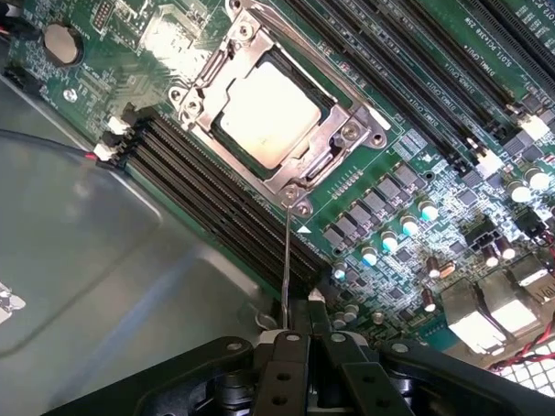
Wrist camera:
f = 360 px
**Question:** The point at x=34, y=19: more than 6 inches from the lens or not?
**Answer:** Yes.

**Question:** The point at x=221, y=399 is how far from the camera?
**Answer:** 9.9 centimeters.

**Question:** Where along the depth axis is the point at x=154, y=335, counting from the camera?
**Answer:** Roughly 17.4 centimeters from the viewpoint.

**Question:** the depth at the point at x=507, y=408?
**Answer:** It's about 7.4 centimeters away.

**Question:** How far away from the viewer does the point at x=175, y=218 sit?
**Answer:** Somewhere near 23.2 centimeters.

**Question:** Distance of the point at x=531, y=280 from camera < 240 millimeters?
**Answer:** Yes.

